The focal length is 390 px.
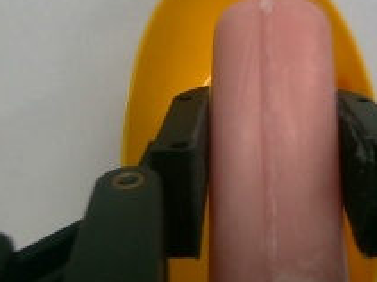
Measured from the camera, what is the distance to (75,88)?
0.178 metres

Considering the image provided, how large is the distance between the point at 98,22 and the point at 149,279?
0.152m

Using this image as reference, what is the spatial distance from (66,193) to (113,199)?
10.0 cm

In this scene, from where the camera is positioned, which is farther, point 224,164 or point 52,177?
point 52,177

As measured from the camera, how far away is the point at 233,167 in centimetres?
8.6

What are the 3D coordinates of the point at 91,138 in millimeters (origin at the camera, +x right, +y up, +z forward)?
(-40, 1, 172)

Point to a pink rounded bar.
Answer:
[272, 184]

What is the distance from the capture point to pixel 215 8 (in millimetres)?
131

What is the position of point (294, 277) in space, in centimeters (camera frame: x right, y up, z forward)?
(2.2, -2.8, 7.8)

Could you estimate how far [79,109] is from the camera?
0.574 ft

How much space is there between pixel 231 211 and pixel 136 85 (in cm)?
4.9

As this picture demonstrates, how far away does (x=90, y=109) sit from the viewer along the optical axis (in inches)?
6.88

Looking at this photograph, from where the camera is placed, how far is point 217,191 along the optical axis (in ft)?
0.289

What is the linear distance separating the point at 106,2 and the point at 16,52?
4.5 centimetres

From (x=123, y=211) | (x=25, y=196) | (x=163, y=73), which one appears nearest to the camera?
(x=123, y=211)

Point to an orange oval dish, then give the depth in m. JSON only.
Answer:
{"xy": [161, 77], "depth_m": 0.123}

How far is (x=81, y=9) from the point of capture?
187 millimetres

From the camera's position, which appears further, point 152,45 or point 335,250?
point 152,45

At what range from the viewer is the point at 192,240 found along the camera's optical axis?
8.7 cm
